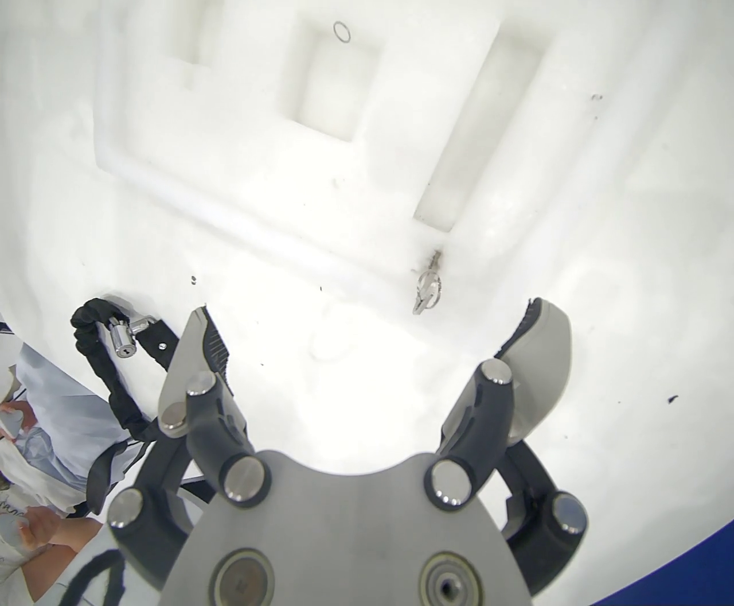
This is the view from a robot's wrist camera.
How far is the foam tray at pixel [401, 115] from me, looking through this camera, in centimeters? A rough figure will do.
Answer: Roughly 14 cm
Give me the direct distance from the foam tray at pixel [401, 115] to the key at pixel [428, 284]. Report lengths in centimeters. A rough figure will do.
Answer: Roughly 9 cm
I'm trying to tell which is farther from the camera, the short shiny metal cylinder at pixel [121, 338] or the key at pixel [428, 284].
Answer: The short shiny metal cylinder
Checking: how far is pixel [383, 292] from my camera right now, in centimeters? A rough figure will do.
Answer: Roughly 17 cm
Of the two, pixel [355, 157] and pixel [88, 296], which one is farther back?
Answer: Pixel [88, 296]
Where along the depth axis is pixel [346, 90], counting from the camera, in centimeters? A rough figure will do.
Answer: Roughly 14 cm
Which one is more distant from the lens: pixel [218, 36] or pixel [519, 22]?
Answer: Pixel [218, 36]
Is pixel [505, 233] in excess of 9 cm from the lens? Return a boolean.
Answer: True
